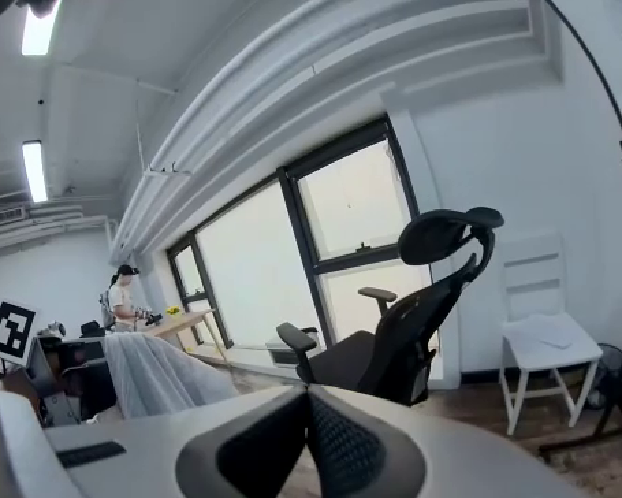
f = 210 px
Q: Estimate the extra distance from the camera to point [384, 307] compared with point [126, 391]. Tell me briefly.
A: My estimate is 89 cm.
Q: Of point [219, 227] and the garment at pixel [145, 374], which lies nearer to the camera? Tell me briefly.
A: Going with the garment at pixel [145, 374].
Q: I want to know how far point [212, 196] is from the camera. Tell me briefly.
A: That's 181 cm.
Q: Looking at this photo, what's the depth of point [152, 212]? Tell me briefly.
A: About 201 cm from the camera.
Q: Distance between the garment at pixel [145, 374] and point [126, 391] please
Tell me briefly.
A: Best guess: 3 cm.
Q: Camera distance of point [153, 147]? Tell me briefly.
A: Depth: 207 cm.
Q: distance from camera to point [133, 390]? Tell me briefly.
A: It's roughly 15 cm from the lens.
